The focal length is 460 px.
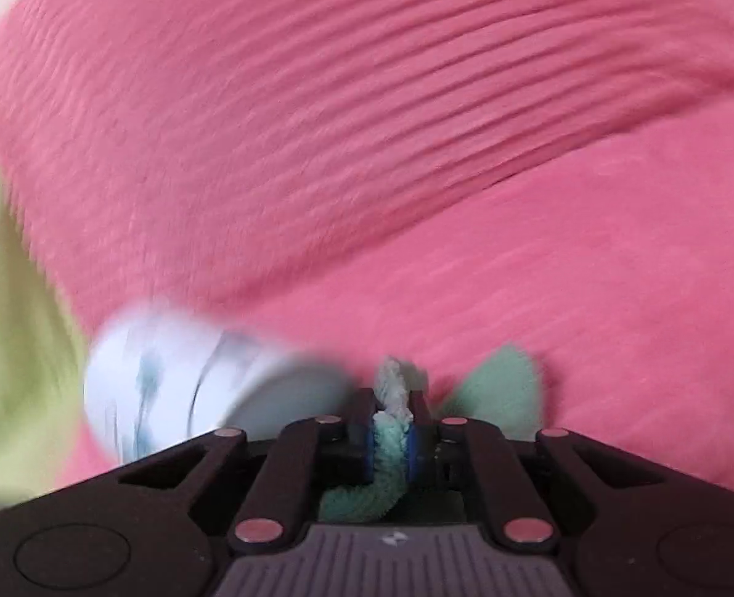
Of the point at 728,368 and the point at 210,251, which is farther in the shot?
the point at 210,251

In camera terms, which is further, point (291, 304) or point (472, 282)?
point (291, 304)

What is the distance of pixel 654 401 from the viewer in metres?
0.15

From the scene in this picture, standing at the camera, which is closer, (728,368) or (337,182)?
(728,368)

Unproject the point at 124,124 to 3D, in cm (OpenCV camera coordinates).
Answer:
(-20.4, -14.3, 32.7)

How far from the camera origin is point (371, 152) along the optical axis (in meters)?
0.33

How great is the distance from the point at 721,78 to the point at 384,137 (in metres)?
0.31

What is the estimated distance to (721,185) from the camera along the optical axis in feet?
0.74

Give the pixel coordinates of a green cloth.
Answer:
(503,391)

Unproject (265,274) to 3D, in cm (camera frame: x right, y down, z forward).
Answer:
(-8.4, -1.9, 37.5)

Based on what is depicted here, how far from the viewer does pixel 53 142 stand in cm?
34.2

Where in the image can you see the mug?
(188, 378)

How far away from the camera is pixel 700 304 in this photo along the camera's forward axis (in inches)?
6.65

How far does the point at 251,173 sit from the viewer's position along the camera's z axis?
337 millimetres

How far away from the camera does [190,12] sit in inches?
11.44

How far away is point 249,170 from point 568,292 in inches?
9.60

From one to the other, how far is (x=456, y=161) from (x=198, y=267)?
0.23m

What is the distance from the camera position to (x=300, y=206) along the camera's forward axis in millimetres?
347

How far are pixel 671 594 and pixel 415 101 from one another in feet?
1.07
